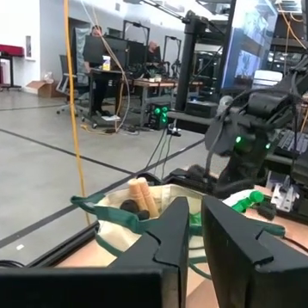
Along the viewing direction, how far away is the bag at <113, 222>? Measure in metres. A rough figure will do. 0.36 metres
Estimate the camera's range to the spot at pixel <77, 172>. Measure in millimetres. 2875 millimetres
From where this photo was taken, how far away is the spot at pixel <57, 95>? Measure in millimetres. 5956 millimetres
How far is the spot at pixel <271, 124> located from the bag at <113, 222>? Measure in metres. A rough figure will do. 0.30 metres
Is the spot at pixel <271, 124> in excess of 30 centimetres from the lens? Yes
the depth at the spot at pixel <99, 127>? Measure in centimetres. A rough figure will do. 459 centimetres
